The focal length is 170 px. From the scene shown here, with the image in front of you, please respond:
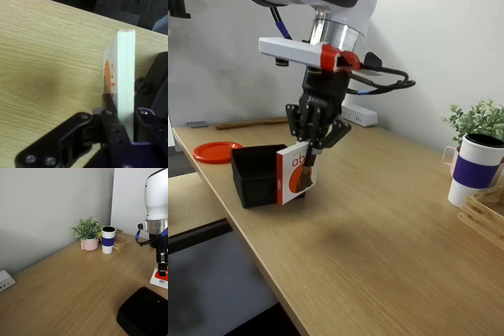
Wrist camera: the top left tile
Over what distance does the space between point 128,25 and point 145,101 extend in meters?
0.130

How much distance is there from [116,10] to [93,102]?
912mm

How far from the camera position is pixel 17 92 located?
0.284 m

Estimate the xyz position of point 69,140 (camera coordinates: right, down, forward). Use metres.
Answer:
(-0.008, 0.033, 0.100)

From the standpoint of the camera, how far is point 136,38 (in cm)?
28.5

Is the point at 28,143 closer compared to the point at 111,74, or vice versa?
the point at 111,74

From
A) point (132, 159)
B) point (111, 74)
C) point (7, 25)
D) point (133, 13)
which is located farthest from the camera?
point (133, 13)

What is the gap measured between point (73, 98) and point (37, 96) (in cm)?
6.0

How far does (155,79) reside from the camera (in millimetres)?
244

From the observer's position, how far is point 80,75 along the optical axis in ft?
0.936

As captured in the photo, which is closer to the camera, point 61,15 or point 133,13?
point 61,15

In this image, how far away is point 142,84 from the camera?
24.4 centimetres

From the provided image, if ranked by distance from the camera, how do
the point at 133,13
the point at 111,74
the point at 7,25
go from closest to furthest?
the point at 111,74, the point at 7,25, the point at 133,13

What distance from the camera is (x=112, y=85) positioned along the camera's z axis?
15.3 cm

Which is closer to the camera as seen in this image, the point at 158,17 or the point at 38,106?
the point at 38,106

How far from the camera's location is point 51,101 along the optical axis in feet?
0.941

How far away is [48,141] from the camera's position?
95mm

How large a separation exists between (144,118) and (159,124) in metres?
0.015

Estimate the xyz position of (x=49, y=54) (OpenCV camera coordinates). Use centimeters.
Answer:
(-5.7, -4.8, 28.1)

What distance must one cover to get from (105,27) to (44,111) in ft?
0.565

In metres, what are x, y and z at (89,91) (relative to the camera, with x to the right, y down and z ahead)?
(0.009, 0.013, 0.288)

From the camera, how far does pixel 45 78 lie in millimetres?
284

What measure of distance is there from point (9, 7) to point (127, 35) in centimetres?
22.6
